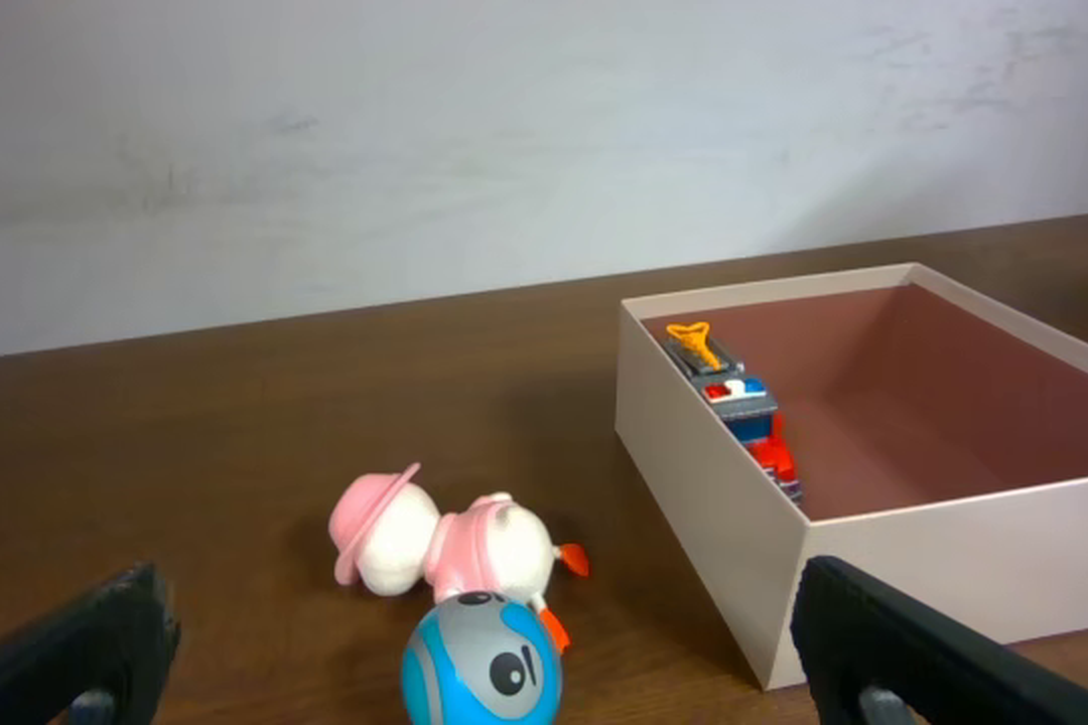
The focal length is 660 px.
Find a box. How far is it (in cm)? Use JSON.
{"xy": [956, 409], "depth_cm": 37.2}
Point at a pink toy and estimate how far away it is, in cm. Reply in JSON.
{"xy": [480, 550], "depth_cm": 28.4}
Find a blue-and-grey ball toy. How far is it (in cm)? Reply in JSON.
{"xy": [480, 657], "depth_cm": 21.9}
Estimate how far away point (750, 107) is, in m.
0.608
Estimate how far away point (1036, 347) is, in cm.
32.9
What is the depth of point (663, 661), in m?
0.276
